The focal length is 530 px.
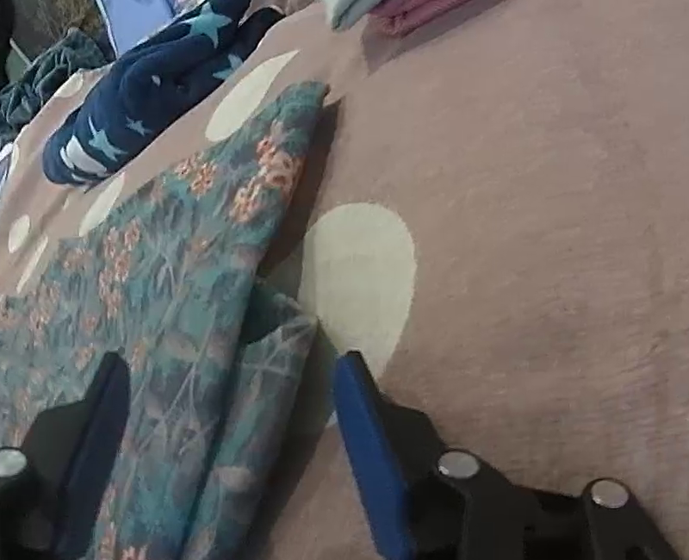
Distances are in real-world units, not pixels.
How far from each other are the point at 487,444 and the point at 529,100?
0.093 m

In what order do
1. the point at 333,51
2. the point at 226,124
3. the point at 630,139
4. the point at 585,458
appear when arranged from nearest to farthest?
the point at 585,458 → the point at 630,139 → the point at 333,51 → the point at 226,124

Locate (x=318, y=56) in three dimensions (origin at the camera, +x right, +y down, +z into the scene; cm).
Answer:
(-1.0, -10.9, 24.4)

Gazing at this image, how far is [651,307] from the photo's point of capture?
0.090 metres

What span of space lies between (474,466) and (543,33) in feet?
0.431

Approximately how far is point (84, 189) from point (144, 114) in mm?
314

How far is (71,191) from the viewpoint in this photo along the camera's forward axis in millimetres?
717

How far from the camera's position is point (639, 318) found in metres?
0.091

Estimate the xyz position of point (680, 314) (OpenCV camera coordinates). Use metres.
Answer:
(0.064, 0.008, 0.085)

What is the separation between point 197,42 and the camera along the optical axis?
456 millimetres

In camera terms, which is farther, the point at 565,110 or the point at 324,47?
the point at 324,47

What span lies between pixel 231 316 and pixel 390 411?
0.074 m

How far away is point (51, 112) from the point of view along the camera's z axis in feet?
2.788

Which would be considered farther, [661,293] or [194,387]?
[194,387]

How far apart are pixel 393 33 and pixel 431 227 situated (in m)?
0.108

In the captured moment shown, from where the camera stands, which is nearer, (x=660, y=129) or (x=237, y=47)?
(x=660, y=129)

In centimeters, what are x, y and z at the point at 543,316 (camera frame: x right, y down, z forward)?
(4.3, 0.8, 10.8)

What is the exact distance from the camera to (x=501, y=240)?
125mm

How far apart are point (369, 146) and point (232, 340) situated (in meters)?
0.081

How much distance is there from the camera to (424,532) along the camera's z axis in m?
0.074

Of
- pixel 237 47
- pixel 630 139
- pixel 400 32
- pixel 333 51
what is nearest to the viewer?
pixel 630 139

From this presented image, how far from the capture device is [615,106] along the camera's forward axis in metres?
0.116

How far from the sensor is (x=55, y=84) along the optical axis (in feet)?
3.618
